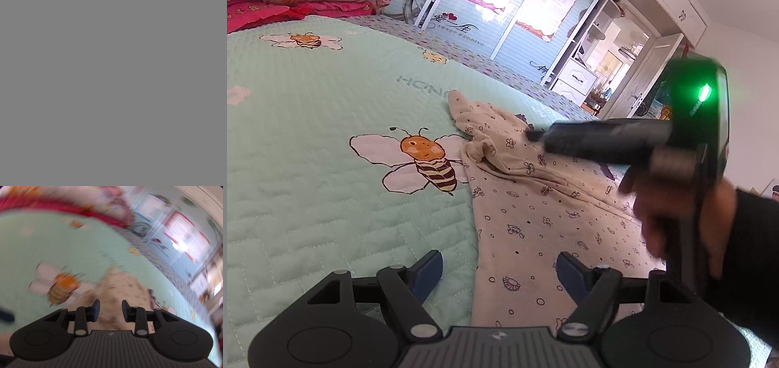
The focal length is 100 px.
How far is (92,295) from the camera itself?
0.667ft

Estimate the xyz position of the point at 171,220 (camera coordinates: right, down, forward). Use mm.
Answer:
(1183, -1149, 1626)

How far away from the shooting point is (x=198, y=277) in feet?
5.218

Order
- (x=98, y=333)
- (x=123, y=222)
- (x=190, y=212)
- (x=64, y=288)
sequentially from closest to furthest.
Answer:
(x=98, y=333) < (x=64, y=288) < (x=123, y=222) < (x=190, y=212)

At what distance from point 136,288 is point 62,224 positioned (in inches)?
15.84

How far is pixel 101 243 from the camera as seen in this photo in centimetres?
43.9

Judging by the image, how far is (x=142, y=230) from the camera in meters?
2.010

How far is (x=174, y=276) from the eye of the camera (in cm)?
86.0

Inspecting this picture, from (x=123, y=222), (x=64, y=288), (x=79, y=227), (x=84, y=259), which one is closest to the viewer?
(x=64, y=288)

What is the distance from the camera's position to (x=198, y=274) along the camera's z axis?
1614mm

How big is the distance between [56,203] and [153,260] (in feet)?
2.657

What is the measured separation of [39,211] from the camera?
1.199 feet

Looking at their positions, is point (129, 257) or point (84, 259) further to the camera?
point (129, 257)

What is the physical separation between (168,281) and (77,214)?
29.83 inches

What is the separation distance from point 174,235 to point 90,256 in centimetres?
204.7

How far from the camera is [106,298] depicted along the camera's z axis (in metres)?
0.214

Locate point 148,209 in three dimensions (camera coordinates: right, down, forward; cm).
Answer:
(76.7, -146.3, 178.9)

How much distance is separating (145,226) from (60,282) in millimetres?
2221

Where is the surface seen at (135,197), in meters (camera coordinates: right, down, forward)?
(0.504, -1.721, 1.734)

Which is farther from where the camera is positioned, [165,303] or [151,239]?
[151,239]

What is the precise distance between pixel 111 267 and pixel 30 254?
24.1 centimetres

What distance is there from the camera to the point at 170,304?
0.386 meters

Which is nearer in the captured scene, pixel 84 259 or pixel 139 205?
pixel 84 259
